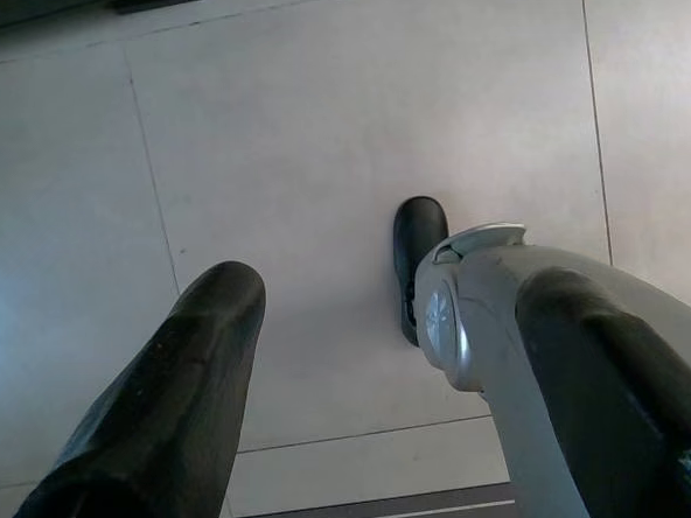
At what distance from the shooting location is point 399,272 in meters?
0.594

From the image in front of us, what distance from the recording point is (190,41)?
58.7 cm

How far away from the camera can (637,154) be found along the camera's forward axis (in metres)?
0.573

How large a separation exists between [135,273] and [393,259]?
343 millimetres

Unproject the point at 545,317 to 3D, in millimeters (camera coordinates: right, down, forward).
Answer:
(37, 11, 87)

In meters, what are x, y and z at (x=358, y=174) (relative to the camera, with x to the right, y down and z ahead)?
(0.017, -0.105, 0.594)

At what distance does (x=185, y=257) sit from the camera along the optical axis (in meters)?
0.630

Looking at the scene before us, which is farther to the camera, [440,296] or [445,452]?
[445,452]

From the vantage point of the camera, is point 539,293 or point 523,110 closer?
point 539,293

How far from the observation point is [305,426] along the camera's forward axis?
652 mm

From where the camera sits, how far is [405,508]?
0.651 meters

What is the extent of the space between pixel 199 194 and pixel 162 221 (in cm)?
6.2

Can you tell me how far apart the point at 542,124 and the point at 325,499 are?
0.581m

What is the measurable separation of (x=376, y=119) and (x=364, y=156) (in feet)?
0.154

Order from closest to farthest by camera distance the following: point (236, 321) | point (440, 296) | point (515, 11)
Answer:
point (236, 321) → point (440, 296) → point (515, 11)

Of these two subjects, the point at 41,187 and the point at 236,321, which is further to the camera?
the point at 41,187

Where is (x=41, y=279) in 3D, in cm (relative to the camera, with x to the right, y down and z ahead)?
(-40.5, 2.7, 64.4)

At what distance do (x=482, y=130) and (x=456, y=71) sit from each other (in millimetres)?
76

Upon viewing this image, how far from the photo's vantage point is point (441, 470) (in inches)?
25.87

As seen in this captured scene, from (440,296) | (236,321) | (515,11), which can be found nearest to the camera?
(236,321)

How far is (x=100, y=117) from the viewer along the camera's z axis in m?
0.611

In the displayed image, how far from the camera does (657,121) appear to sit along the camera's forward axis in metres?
0.568

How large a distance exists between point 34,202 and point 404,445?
58.9cm
